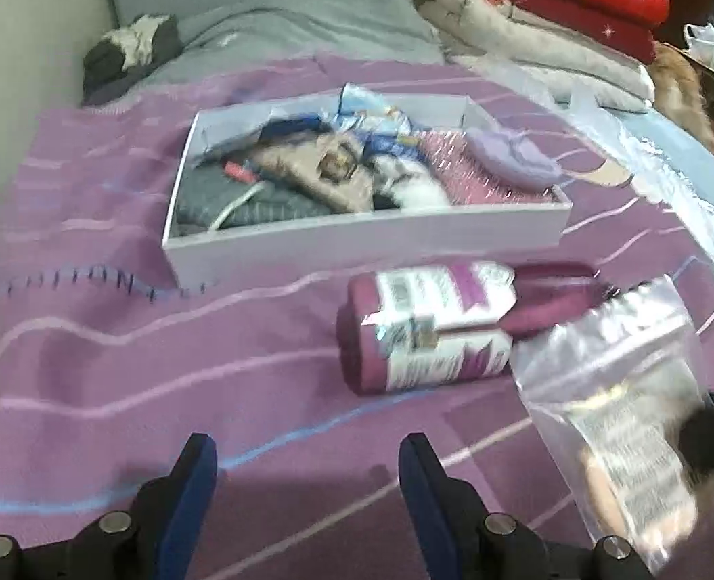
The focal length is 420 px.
Is it the point at (x=76, y=141) or the point at (x=360, y=340) that's farther from the camera?
(a) the point at (x=360, y=340)
(b) the point at (x=76, y=141)
(b) the point at (x=76, y=141)

Find the distance between the point at (x=125, y=128) and the camera.
(a) 61cm
(b) 34cm
(b) 34cm

Is the point at (x=105, y=490) farther from the camera than the point at (x=168, y=225), or is it the other way around?
(a) the point at (x=168, y=225)
(b) the point at (x=105, y=490)
(a) the point at (x=168, y=225)

What distance separates the point at (x=333, y=432) from the camera?
(a) 10cm
(b) 17cm
(c) 30cm
(b) 17cm

